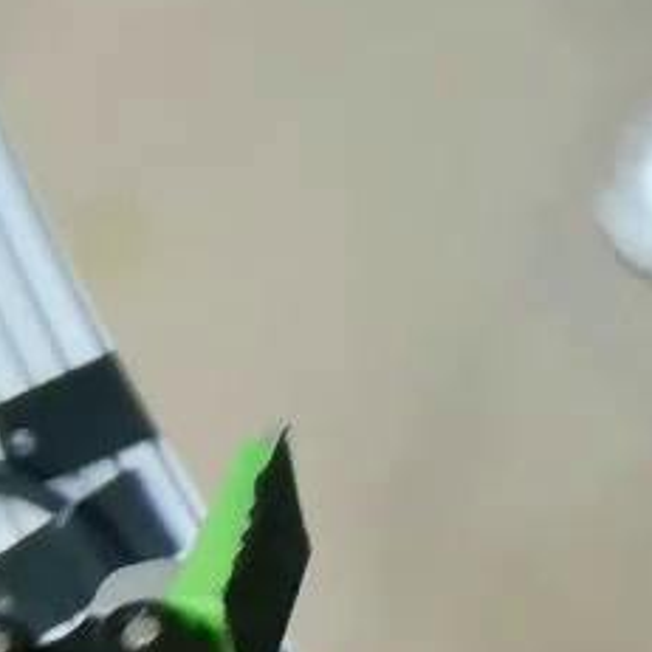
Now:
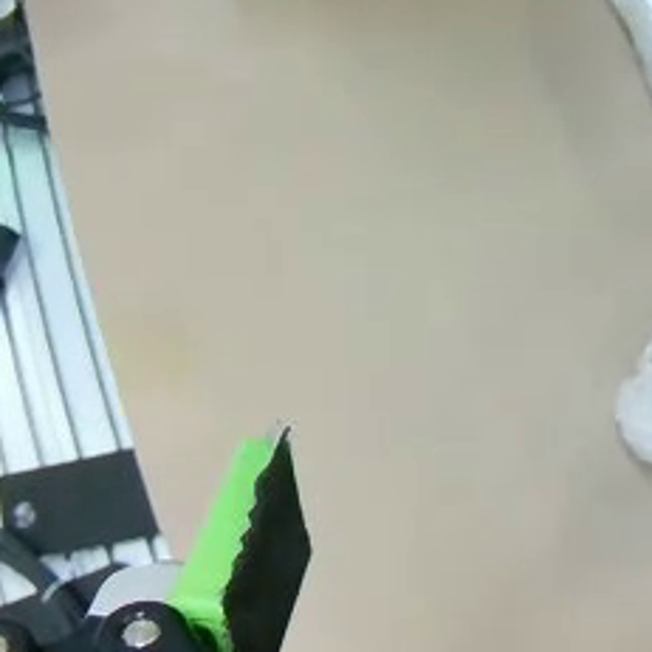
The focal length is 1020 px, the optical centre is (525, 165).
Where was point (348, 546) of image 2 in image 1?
[347, 407]
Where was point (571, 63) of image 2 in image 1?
out of view
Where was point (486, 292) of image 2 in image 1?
[440, 116]
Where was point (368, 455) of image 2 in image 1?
[349, 310]
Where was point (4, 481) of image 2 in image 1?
out of view
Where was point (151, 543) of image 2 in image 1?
[154, 444]
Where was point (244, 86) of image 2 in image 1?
out of view
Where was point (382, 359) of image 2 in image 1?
[345, 207]
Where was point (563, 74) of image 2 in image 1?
out of view
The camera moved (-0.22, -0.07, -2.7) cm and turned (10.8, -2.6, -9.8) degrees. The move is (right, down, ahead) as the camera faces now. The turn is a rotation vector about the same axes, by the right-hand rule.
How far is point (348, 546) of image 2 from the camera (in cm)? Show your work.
Match in image 1: (347, 407)
Lens distortion: too large to triangulate
Depth ~ 44.7 cm
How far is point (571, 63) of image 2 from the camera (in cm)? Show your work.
Match in image 1: out of view, so can't triangulate
Depth ~ 54.5 cm
